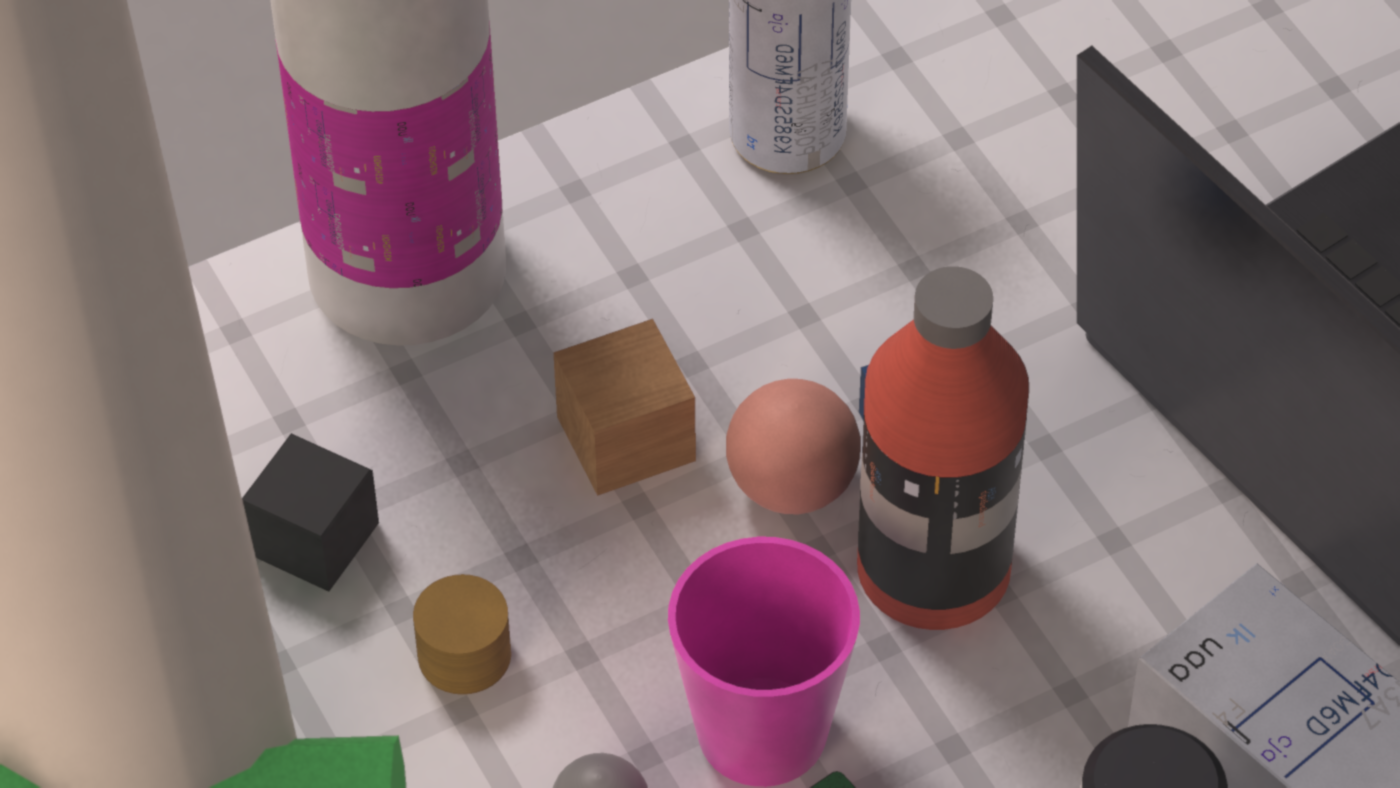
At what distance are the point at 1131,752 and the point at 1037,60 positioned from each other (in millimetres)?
476

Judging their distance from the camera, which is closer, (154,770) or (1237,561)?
(154,770)

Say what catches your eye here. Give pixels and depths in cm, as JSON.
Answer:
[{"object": "ball", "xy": [793, 446], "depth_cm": 162.8}, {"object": "bottle", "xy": [942, 458], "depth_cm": 153.8}]

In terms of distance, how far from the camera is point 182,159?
298.9 cm

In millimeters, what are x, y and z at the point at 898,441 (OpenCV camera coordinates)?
(77, 18, 1541)

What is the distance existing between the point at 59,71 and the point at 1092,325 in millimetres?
792

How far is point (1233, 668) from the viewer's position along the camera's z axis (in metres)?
1.54

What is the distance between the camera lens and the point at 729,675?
1609 millimetres

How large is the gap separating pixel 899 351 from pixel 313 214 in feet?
0.94

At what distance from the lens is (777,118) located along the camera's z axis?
1748 mm

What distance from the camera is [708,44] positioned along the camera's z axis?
305.6cm

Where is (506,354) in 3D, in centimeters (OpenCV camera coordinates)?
(-8.4, -1.7, 172.2)

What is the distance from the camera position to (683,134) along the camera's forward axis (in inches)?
70.75

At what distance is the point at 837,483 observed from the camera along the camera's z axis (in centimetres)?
164.0

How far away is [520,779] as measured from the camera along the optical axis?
5.224 feet

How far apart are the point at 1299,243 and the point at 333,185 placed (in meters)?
0.41

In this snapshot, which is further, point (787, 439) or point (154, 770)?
point (787, 439)
